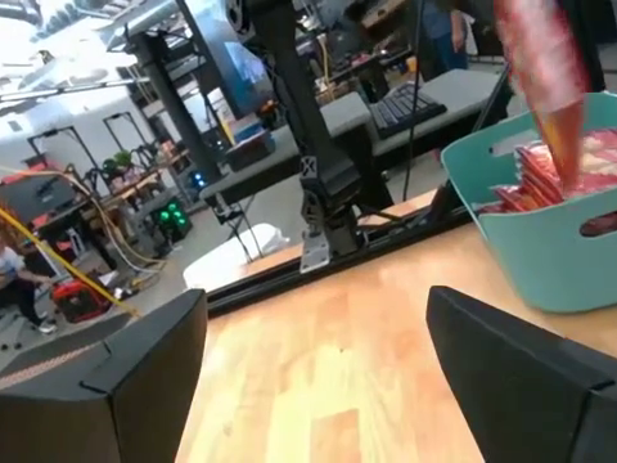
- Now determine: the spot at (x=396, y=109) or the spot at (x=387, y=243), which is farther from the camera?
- the spot at (x=396, y=109)
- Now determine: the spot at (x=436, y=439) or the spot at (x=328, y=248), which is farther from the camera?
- the spot at (x=328, y=248)
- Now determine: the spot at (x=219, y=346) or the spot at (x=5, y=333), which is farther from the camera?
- the spot at (x=5, y=333)
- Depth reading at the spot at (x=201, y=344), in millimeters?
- approx. 100 millimetres
